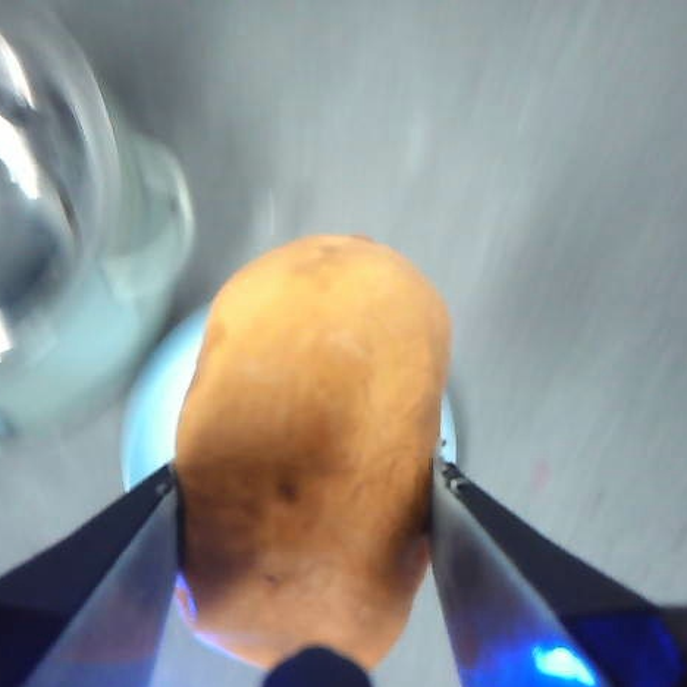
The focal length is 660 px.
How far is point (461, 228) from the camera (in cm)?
45.8
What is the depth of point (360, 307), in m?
0.144
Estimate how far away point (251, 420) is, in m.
0.141
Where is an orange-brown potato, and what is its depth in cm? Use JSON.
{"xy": [310, 424], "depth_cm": 13.9}
